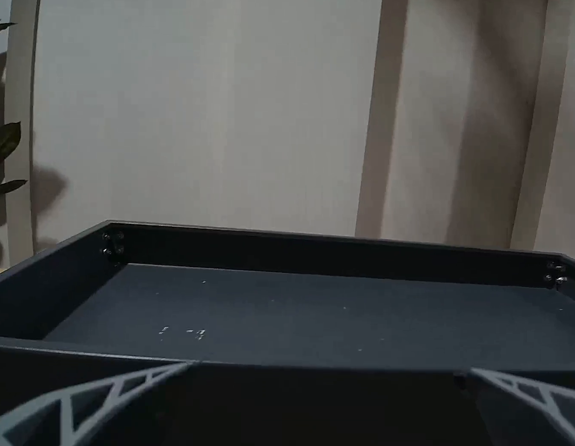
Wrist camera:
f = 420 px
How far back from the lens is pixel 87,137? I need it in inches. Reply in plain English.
Pixel 87,137 lies at roughly 65.1 in from the camera.
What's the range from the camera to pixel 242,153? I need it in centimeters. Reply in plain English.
Pixel 242,153 sits 151.3 cm from the camera.
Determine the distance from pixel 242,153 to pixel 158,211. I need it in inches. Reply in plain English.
The vector from pixel 242,153 to pixel 158,211 has a length of 18.1 in.
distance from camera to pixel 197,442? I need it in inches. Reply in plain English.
Looking through the camera, pixel 197,442 is about 9.0 in away.
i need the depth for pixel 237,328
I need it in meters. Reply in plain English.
Pixel 237,328 lies at roughly 0.395 m from the camera.
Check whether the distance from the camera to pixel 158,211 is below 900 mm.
no
